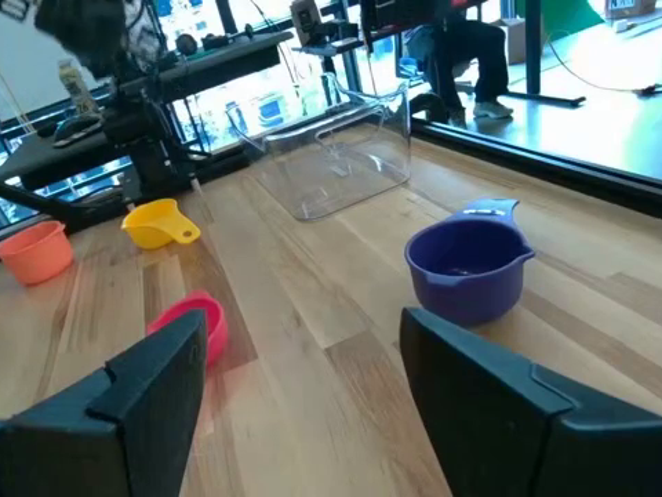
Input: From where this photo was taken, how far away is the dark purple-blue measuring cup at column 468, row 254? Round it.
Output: 33 cm
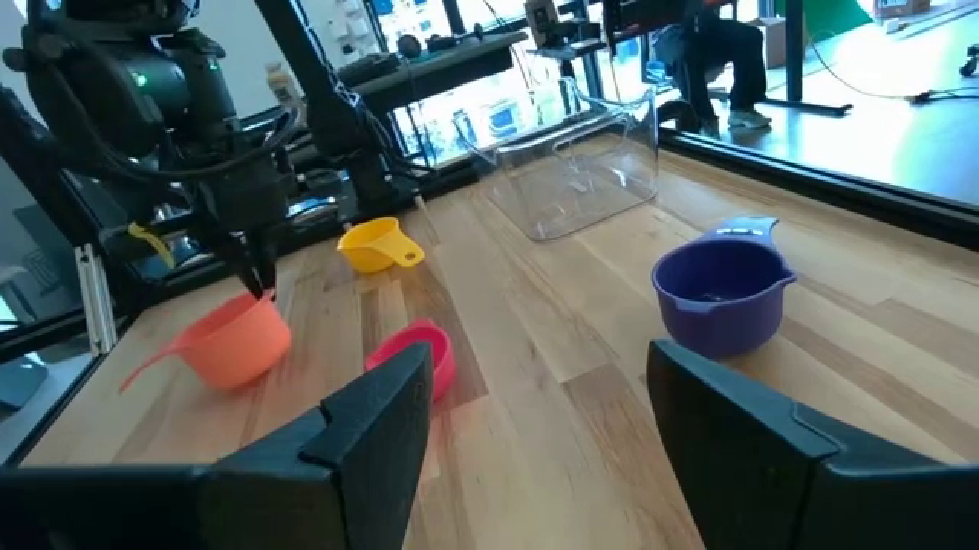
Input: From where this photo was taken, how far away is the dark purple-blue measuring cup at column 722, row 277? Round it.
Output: 33 cm
